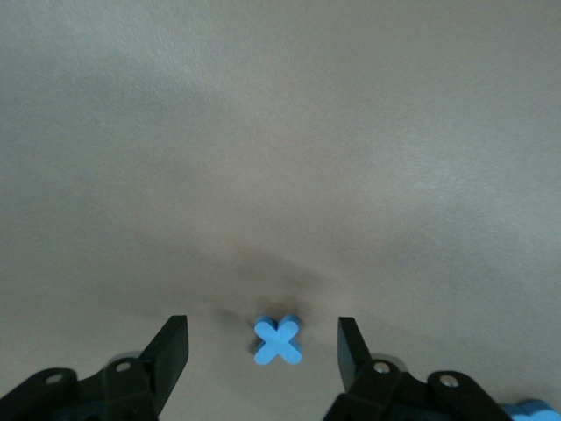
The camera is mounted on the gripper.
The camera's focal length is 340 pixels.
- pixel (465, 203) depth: 16 cm
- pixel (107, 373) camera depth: 11 cm
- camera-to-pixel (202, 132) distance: 16 cm
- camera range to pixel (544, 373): 18 cm
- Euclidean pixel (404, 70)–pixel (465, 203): 7 cm
